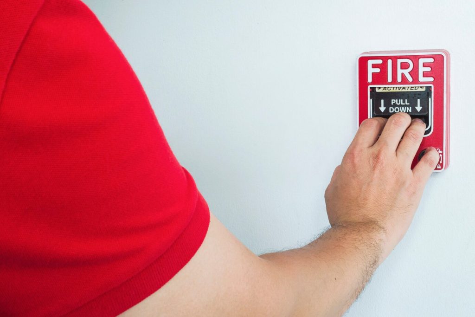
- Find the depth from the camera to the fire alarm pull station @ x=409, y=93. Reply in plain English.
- The fire alarm pull station @ x=409, y=93 appears at a camera distance of 81.6 cm.
